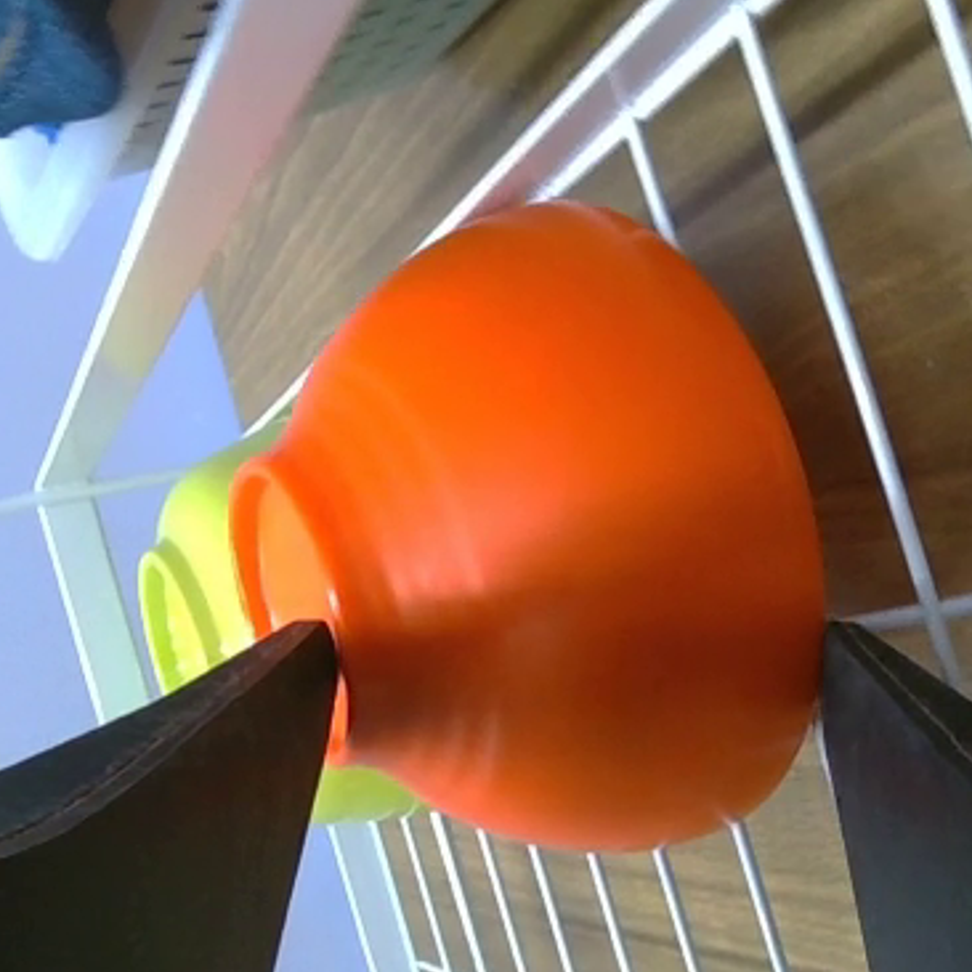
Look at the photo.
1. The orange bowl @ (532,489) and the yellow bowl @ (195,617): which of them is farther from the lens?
the yellow bowl
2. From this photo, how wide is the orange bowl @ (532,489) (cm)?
approximately 6.9cm
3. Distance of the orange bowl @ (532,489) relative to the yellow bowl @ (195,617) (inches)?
approximately 5.2in
